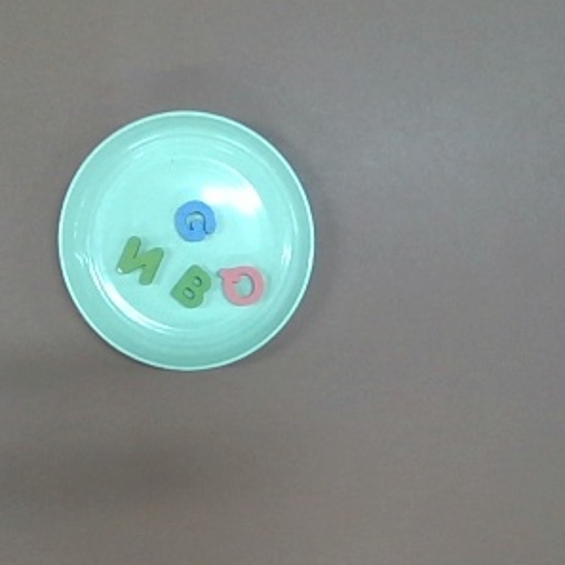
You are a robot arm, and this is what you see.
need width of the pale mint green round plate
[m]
0.20
